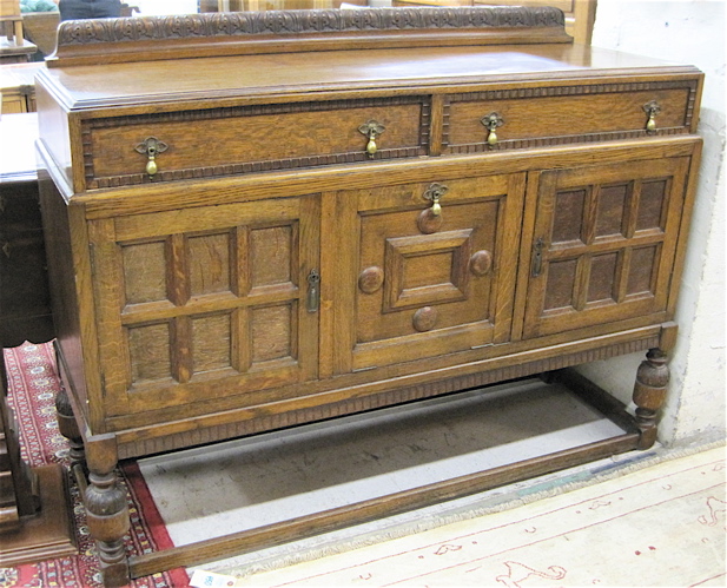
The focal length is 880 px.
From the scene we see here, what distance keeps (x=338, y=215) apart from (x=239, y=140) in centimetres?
24

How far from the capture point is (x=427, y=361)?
6.16 ft

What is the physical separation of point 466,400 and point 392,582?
799 millimetres

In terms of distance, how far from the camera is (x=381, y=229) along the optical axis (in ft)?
5.64

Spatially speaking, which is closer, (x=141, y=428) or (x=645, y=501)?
(x=141, y=428)

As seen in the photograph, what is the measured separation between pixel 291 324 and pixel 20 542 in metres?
0.75

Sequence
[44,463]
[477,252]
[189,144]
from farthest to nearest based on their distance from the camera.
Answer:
1. [44,463]
2. [477,252]
3. [189,144]

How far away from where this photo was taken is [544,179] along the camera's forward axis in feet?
6.02

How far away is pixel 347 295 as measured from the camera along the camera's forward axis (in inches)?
68.2

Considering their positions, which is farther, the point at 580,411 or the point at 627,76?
the point at 580,411

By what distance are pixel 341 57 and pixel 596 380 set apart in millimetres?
1197

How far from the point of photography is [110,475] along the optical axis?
5.49ft

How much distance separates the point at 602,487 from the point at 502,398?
46 centimetres

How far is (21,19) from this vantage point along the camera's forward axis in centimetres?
465

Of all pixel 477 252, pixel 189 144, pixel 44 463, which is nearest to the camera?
pixel 189 144

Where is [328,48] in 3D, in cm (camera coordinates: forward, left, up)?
(200, 8, 56)

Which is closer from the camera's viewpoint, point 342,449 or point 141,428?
point 141,428

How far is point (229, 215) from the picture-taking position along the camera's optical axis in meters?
1.57

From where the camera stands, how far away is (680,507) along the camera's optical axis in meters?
2.07

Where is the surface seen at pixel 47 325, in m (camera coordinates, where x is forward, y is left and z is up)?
(2.03, 0.73, -0.07)

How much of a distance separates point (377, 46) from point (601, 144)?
0.56 m

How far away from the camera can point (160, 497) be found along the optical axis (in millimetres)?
2047

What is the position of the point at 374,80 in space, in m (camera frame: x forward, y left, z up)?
(1.63, -0.02, 0.40)
